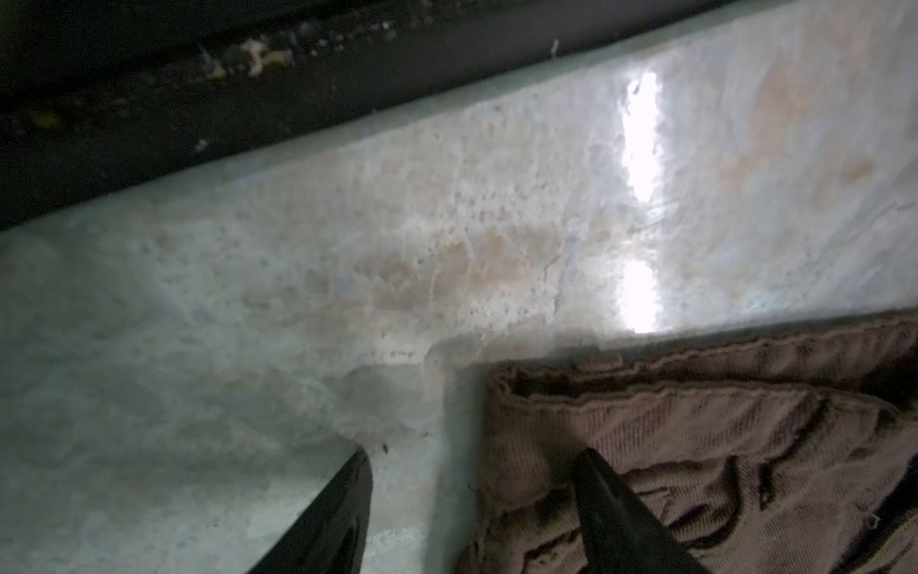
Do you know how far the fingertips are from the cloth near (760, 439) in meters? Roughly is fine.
~0.09 metres
